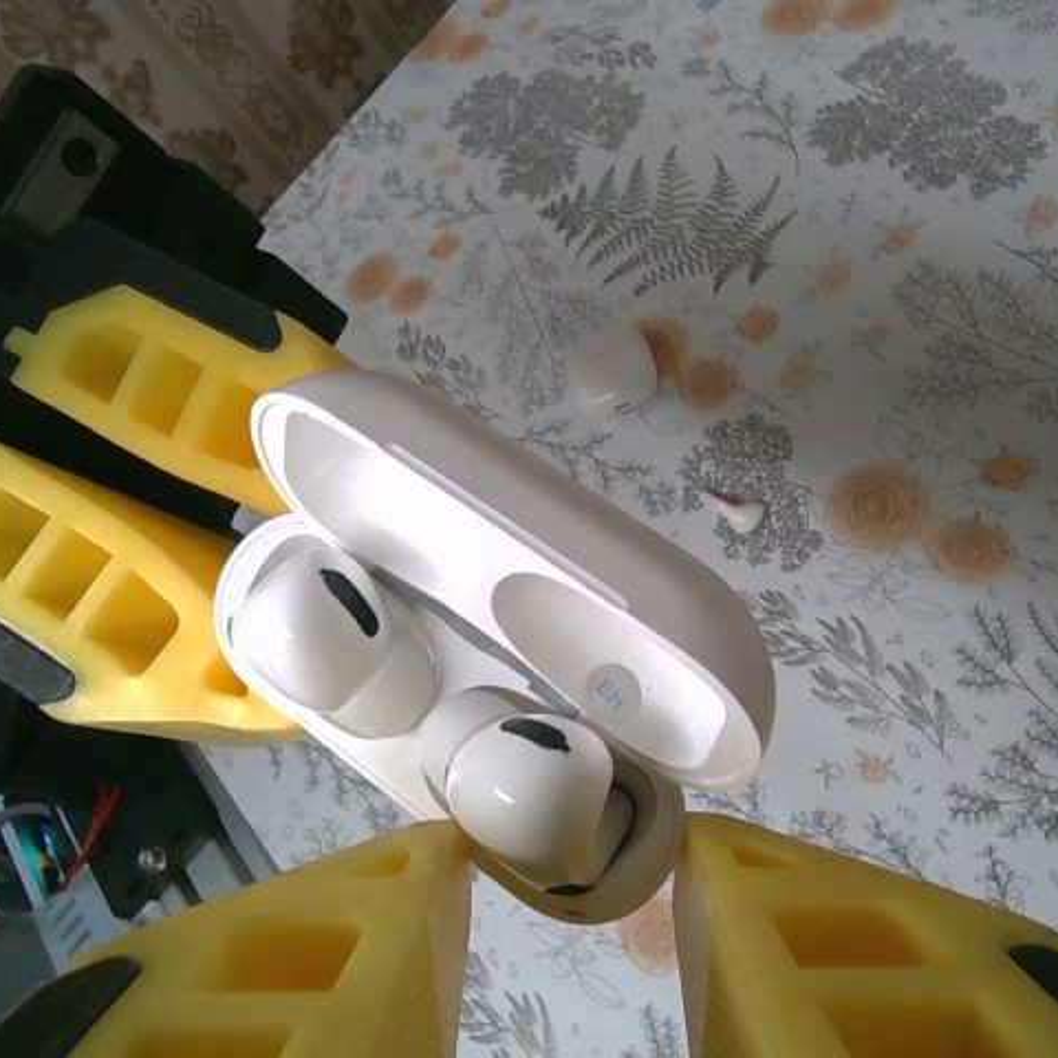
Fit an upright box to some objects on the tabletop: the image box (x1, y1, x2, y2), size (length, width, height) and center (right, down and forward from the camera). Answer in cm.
- small white round object: [566, 326, 659, 417]; [4.3, 4.0, 2.3]; [4.4, -7.8, 44.1] cm

